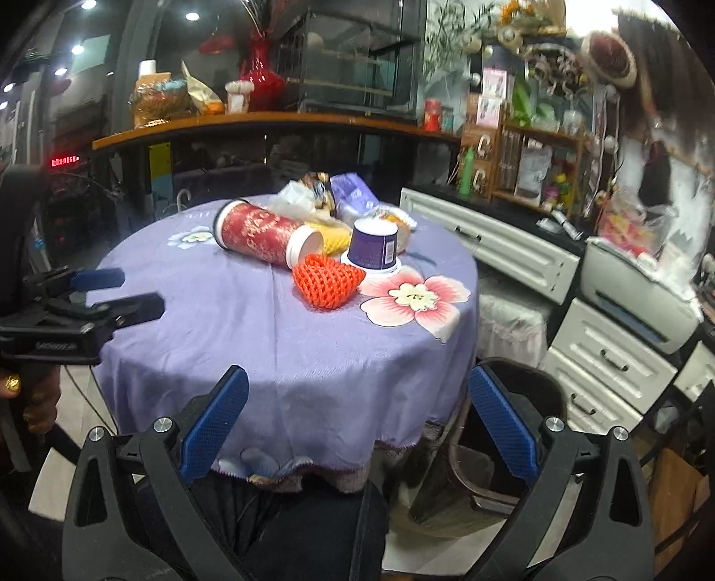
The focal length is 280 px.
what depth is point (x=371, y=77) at 124.6cm.
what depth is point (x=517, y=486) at 34.7cm.
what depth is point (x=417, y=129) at 103.4cm.
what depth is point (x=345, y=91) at 96.3cm.
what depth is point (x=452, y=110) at 109.5cm.
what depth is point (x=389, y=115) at 102.6cm.
